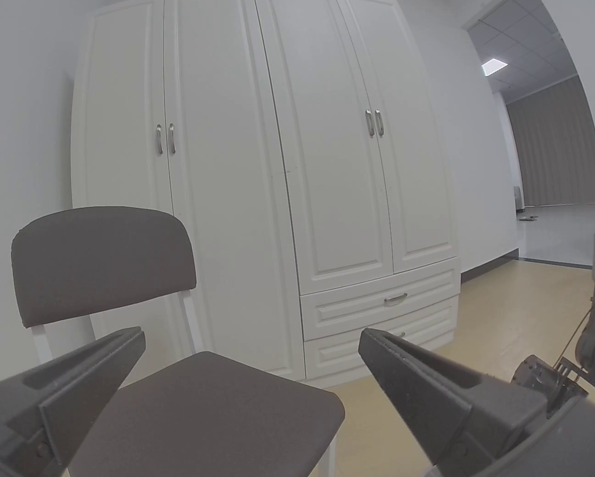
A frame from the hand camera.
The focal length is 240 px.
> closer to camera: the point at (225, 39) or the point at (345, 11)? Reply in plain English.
In the comparison between the point at (225, 39) and the point at (345, 11), the closer to the camera is the point at (225, 39).
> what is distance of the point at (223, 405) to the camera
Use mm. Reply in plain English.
The camera is separated from the point at (223, 405) by 345 millimetres.
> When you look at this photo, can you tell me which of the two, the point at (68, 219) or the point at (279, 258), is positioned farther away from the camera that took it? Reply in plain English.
When the point at (68, 219) and the point at (279, 258) are compared by camera distance, the farther is the point at (279, 258).
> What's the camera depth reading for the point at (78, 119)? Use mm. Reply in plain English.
The point at (78, 119) has a depth from the camera of 581 millimetres.
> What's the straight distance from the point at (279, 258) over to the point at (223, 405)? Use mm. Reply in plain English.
The distance separating the point at (279, 258) and the point at (223, 405) is roughly 530 millimetres.
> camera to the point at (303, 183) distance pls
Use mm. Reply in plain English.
The point at (303, 183) has a depth from the camera of 828 millimetres.
